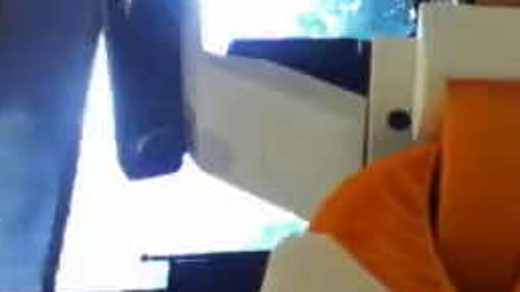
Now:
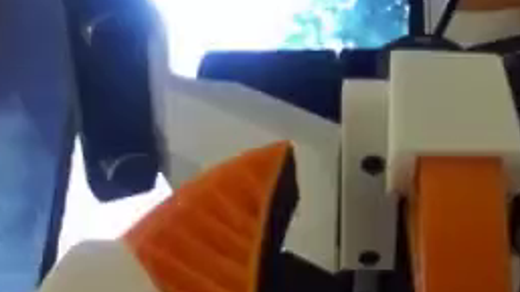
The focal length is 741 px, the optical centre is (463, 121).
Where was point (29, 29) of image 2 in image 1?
[36, 26]
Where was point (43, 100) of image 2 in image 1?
[49, 97]
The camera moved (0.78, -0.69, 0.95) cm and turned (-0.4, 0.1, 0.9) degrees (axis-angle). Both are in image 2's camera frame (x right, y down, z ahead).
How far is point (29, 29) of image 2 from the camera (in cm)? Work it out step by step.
Same point in image 1: (36, 26)
Lens distortion: small
Corrected for the turn = (36, 26) rotated by (0.4, -0.1, -0.9) degrees = (32, 27)
Shift in x = 32 - 29 = 3 px, too small to triangulate
Depth by eye ≈ 296.1 cm
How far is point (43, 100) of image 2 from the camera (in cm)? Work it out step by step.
Same point in image 1: (49, 97)
Lens distortion: small
Corrected for the turn = (49, 97) rotated by (0.4, -0.1, -0.9) degrees = (47, 98)
Shift in x = 47 - 43 = 4 px, too small to triangulate
Depth by eye ≈ 285.1 cm
